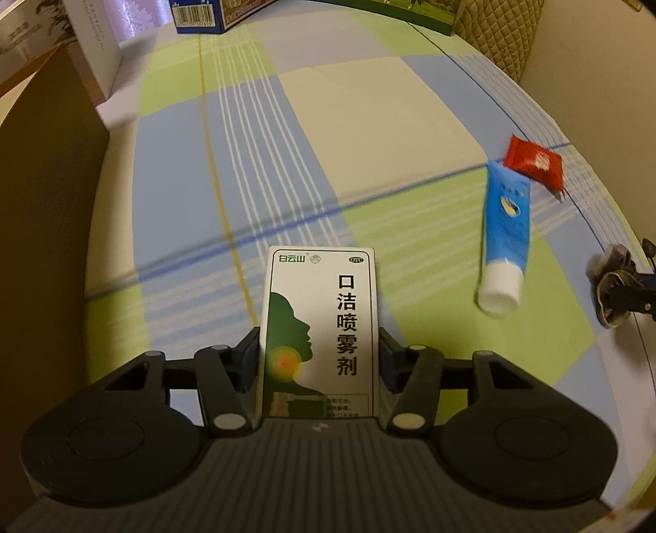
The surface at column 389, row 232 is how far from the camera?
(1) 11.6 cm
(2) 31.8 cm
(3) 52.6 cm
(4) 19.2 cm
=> 4
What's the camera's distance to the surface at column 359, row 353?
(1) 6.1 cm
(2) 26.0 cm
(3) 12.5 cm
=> 3
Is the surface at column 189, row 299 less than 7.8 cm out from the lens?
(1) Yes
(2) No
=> 2
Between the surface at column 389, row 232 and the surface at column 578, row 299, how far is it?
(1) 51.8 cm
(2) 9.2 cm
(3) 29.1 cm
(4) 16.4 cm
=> 4
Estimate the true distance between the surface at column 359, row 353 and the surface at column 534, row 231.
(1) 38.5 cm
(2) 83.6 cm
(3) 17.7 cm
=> 3
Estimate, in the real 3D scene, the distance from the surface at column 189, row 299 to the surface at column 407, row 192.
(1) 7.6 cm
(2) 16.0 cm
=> 2
